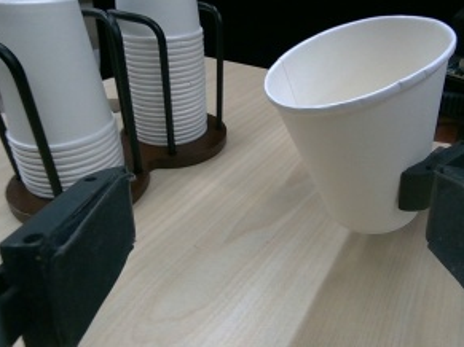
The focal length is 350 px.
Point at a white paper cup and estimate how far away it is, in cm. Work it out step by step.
Position in the image: (356, 81)
Edge pixels: (326, 208), (370, 17)
Size in pixels = sqrt((370 - 326)^2 + (208 - 17)^2) = 196 px
Real size: about 9.9 cm
Depth = focal length * real size / size in pixels = 350 * 9.9 / 196 = 17.7 cm
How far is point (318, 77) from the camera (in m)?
0.18
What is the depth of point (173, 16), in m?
0.27
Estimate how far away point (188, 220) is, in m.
0.26
